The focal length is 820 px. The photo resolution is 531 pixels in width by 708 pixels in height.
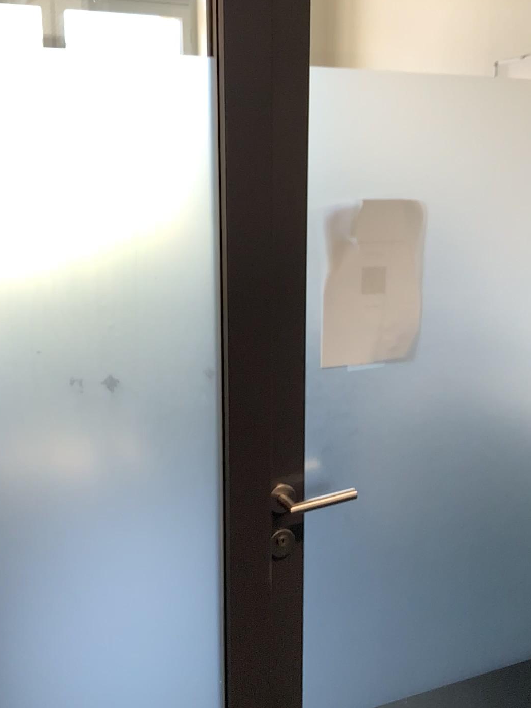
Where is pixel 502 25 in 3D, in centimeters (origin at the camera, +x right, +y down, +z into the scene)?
(109, -151, 373)

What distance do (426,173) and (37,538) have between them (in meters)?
0.90

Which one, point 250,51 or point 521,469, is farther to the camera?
point 521,469

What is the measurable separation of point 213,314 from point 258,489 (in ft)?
1.07

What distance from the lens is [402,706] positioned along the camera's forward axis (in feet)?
7.87

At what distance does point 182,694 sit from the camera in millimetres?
1452

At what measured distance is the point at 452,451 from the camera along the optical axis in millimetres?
1604

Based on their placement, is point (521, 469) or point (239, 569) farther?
point (521, 469)

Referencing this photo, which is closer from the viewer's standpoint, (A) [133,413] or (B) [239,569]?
(A) [133,413]

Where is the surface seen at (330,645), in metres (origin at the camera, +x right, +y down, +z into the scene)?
(0.13, 0.57, 1.59)

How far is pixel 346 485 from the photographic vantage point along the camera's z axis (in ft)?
4.95

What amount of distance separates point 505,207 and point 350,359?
42 cm

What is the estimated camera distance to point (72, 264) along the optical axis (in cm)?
122

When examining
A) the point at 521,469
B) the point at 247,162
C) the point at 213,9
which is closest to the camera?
the point at 213,9

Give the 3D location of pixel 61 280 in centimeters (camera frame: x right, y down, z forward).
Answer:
(-30, -11, 121)

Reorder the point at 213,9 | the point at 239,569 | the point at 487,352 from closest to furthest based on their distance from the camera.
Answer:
the point at 213,9 → the point at 239,569 → the point at 487,352

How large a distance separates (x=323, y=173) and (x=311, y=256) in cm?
14

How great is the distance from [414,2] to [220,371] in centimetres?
373

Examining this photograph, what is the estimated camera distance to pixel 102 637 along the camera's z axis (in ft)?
4.46

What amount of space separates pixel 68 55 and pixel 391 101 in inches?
21.6

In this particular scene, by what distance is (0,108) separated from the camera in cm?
113

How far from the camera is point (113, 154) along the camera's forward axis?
1.21 metres

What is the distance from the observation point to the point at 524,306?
5.26 ft
